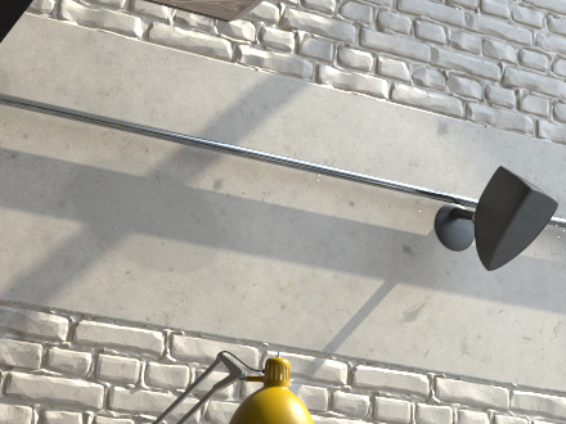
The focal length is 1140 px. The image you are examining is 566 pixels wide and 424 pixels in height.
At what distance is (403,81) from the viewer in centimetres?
358

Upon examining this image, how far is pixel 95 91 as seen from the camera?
3.10m

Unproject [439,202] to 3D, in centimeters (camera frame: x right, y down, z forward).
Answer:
(47, -3, 355)

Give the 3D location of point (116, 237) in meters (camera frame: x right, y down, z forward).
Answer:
(-0.44, 0.07, 3.06)

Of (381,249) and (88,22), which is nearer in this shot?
(88,22)

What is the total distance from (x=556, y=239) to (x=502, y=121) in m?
0.40

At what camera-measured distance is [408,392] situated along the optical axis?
3383 millimetres

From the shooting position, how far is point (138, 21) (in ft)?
10.5

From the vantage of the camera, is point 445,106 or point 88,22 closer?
point 88,22

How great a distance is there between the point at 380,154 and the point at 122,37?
0.87m

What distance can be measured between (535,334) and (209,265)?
108cm

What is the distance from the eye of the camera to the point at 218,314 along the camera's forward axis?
3151 mm

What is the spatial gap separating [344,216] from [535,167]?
29.0 inches

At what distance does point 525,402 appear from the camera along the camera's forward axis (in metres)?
3.55

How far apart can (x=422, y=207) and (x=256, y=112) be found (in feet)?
1.96

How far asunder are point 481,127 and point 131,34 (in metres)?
1.19

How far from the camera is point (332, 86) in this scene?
3462mm

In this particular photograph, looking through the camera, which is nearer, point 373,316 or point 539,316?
point 373,316

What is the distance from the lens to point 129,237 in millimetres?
3072

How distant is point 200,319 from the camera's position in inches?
123

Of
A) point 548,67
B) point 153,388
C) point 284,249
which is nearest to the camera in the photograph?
point 153,388

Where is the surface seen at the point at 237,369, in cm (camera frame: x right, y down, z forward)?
(-10, 33, 248)

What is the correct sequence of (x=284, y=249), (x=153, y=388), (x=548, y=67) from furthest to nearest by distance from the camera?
(x=548, y=67) → (x=284, y=249) → (x=153, y=388)
